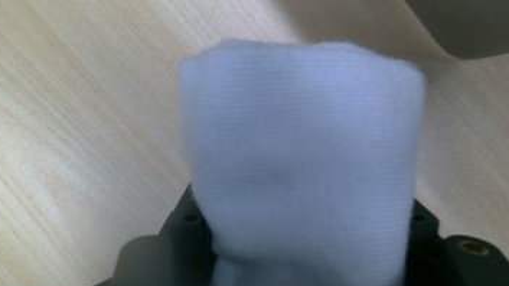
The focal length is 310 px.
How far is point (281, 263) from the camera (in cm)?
7.3
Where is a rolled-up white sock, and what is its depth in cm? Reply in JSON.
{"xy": [302, 179], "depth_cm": 7.1}
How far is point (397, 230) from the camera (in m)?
0.07
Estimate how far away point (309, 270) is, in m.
0.07
